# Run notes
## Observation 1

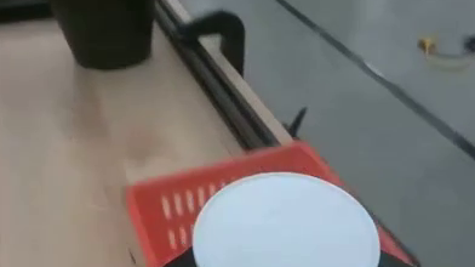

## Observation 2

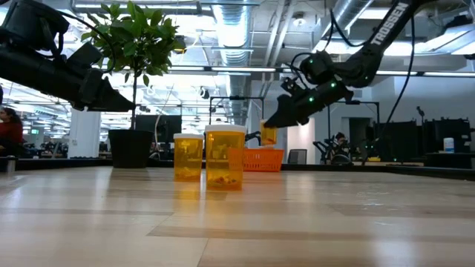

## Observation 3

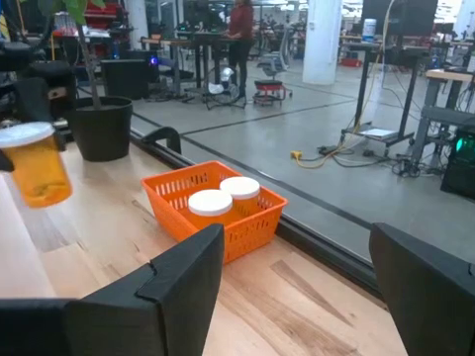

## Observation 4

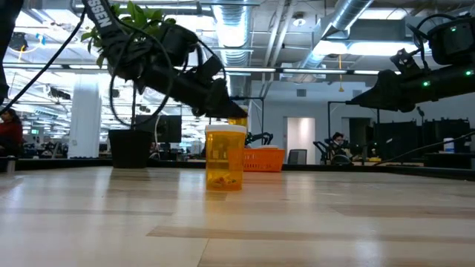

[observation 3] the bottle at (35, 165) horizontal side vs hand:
left
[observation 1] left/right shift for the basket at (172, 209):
51 mm left
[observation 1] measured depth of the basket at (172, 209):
226 mm
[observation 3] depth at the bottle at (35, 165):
273 mm
